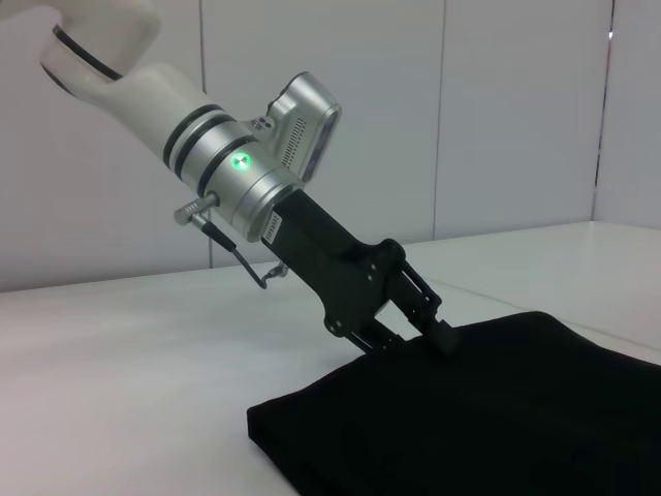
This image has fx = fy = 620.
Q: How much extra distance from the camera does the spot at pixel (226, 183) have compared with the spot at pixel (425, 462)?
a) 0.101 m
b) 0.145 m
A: a
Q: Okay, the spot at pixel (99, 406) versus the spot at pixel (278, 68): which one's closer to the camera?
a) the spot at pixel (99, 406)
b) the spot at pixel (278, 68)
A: a
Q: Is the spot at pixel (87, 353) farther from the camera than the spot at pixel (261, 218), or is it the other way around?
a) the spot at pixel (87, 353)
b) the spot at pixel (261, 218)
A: a
